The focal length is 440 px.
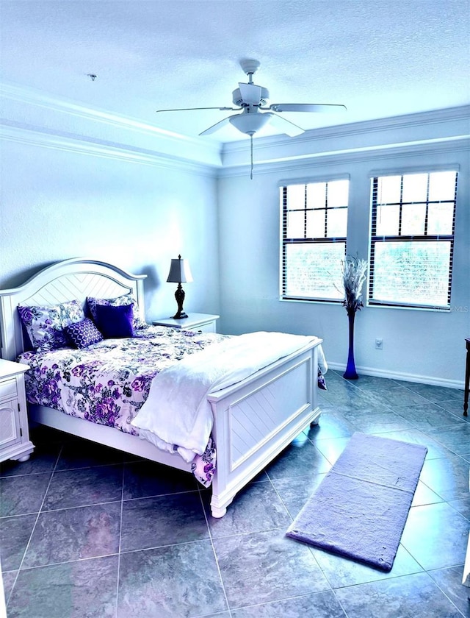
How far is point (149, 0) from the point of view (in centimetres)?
216

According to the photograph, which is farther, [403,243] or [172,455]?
[403,243]

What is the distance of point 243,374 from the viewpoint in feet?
9.12

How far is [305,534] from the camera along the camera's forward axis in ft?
8.00

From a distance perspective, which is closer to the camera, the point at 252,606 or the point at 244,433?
the point at 252,606

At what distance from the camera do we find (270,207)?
5.61 meters

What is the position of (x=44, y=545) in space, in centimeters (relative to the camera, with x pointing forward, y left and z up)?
(240, 104, -129)

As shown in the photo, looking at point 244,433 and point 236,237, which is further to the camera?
point 236,237

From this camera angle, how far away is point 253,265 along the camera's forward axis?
19.3ft

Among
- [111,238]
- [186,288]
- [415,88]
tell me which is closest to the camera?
[415,88]

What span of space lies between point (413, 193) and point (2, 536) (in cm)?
467

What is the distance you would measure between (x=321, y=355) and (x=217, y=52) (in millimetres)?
2489

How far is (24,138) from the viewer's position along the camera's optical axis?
3664 millimetres

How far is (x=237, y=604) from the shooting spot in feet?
6.55

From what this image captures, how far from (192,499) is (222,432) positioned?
55cm

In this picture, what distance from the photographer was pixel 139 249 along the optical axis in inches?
193

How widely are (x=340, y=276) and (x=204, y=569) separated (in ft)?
12.4

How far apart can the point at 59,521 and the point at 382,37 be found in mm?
3446

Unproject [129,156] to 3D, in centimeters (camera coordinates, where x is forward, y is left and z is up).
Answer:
(461, 111, 160)

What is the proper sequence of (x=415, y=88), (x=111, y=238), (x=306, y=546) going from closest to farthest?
(x=306, y=546), (x=415, y=88), (x=111, y=238)

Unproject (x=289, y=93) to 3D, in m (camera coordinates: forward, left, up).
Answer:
(3.63, -0.45, 1.78)

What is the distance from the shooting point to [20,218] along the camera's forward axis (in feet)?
12.2

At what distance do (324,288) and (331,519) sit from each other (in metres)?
3.26
